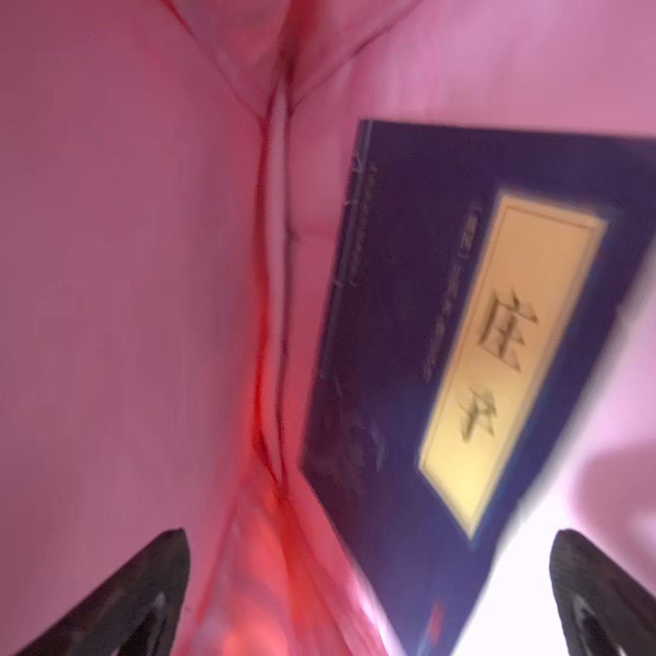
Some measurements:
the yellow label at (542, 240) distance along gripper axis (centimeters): 2.6
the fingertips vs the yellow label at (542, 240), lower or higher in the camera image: lower
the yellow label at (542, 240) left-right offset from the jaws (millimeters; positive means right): 43
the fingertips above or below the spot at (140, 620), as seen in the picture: above
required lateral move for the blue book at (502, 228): right
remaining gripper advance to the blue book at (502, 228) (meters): 0.035
